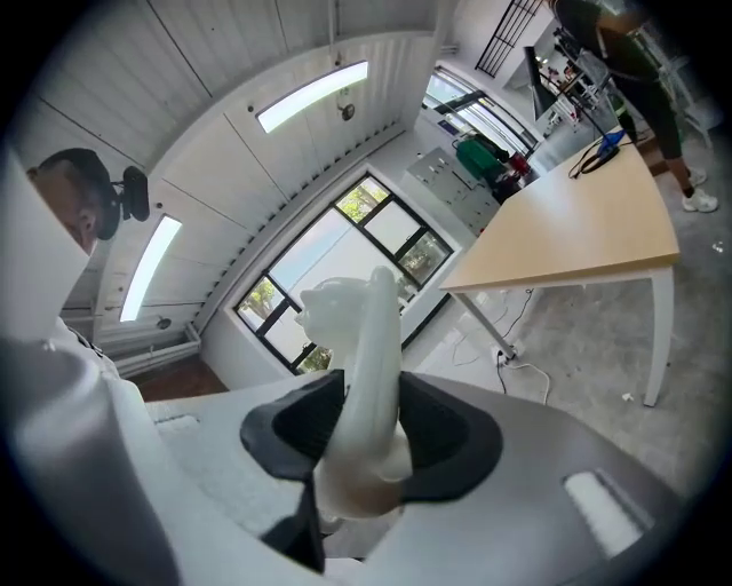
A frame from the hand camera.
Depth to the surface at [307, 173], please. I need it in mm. 2163 mm
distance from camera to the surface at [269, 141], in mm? 1301 mm
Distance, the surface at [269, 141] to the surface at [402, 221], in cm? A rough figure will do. 228 cm
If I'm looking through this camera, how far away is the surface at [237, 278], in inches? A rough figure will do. 91 in
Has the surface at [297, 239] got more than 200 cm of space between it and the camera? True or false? true
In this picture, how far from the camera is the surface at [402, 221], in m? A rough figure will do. 2.92 m
